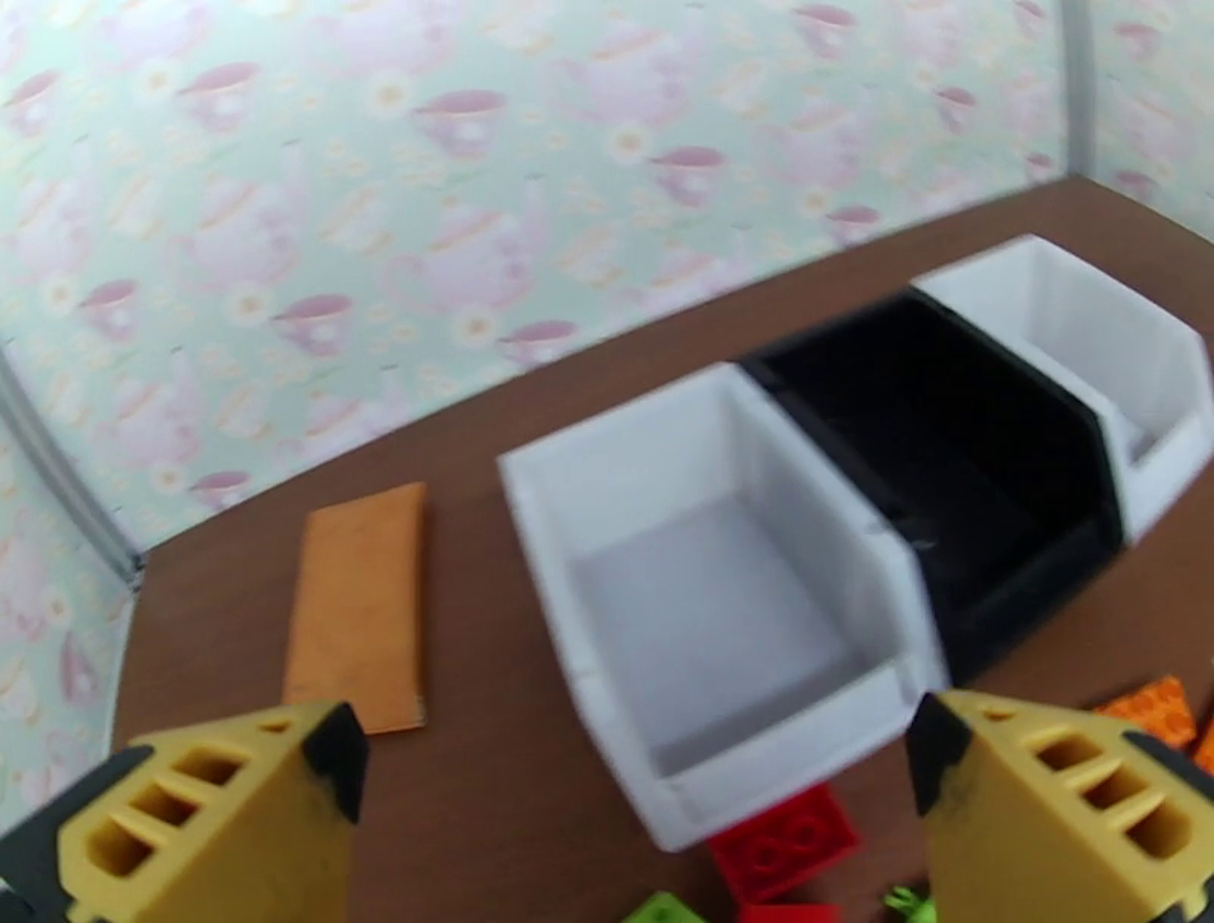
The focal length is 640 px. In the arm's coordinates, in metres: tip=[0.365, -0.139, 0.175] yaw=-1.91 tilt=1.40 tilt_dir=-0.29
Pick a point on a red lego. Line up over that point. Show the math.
Red lego: at (782, 847)
Spot straight below the gripper: (741, 893)
Gap right in the image ~ 0.016 m
Gap up in the image ~ 0.016 m
Image right, in the arm's axes = (cos(yaw), sin(yaw)) = (cos(-1.91), sin(-1.91)) = (-0.333, -0.943)
Image up, in the arm's axes = (-sin(yaw), cos(yaw)) = (0.943, -0.333)
Move = gap right * image right + gap up * image up = 0.016 * (-0.333, -0.943) + 0.016 * (0.943, -0.333) = (0.010, -0.020) m
New position = tip + move = (0.365, -0.139) + (0.010, -0.020) = (0.375, -0.159) m
Distance to move = sqrt(0.010**2 + (-0.020)**2) = 0.022 m
Already lined up (within 0.02 m)? 0.022 >= 0.02, so no
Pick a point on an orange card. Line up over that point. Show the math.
Orange card: at (351, 648)
Spot straight below the gripper: (741, 893)
Gap right in the image ~ -0.193 m
Gap up in the image ~ 0.133 m
Image right, in the arm's axes = (cos(yaw), sin(yaw)) = (cos(-1.91), sin(-1.91)) = (-0.333, -0.943)
Image up, in the arm's axes = (-sin(yaw), cos(yaw)) = (0.943, -0.333)
Move = gap right * image right + gap up * image up = -0.193 * (-0.333, -0.943) + 0.133 * (0.943, -0.333) = (0.190, 0.138) m
New position = tip + move = (0.365, -0.139) + (0.190, 0.138) = (0.555, -0.001) m
Distance to move = sqrt(0.190**2 + 0.138**2) = 0.235 m
Already lined up (within 0.02 m)? 0.235 >= 0.02, so no
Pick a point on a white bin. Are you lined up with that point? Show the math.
White bin: at (739, 614)
Spot straight below the gripper: (741, 893)
Gap right in the image ~ 0.011 m
Gap up in the image ~ 0.137 m
Image right, in the arm's axes = (cos(yaw), sin(yaw)) = (cos(-1.91), sin(-1.91)) = (-0.333, -0.943)
Image up, in the arm's axes = (-sin(yaw), cos(yaw)) = (0.943, -0.333)
Move = gap right * image right + gap up * image up = 0.011 * (-0.333, -0.943) + 0.137 * (0.943, -0.333) = (0.126, -0.056) m
New position = tip + move = (0.365, -0.139) + (0.126, -0.056) = (0.491, -0.195) m
Distance to move = sqrt(0.126**2 + (-0.056)**2) = 0.138 m
Lined up (within 0.02 m)? 0.138 >= 0.02, so no
